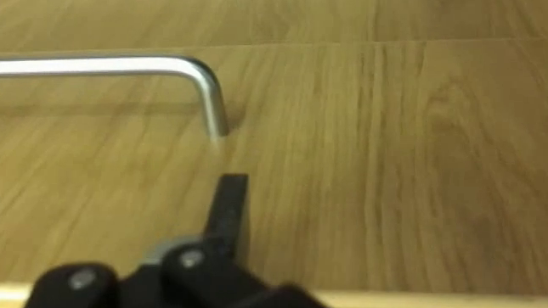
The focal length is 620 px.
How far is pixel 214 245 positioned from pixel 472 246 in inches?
3.33

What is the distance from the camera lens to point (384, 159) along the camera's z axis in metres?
0.21

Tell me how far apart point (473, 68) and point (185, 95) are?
0.12 m

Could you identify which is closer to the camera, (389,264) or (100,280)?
(100,280)

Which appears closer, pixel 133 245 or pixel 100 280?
pixel 100 280

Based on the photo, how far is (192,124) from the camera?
242 mm

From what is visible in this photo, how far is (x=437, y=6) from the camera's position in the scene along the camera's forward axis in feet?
1.25

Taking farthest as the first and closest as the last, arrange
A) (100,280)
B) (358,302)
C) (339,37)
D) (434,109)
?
(339,37), (434,109), (358,302), (100,280)

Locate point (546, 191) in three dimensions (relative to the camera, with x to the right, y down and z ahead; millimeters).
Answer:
(84, 11, 191)

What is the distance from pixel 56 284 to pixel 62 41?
1.008 feet

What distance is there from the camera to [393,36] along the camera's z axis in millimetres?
352

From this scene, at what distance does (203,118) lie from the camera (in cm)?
24.5

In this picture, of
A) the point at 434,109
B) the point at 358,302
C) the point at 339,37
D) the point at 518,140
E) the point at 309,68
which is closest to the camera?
the point at 358,302

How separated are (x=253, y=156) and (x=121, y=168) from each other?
47mm

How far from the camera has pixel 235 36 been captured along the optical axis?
0.37 m

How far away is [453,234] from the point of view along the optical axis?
179mm

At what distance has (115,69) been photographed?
0.718 ft

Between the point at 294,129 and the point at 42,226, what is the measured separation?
92mm

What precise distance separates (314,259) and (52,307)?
8.7cm

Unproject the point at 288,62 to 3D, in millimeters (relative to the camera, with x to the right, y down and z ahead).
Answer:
(7, -41, 277)

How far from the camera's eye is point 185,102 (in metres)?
0.26

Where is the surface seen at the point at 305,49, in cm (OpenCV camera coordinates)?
(1.5, -4.9, 28.6)

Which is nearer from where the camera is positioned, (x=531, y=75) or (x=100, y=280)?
(x=100, y=280)
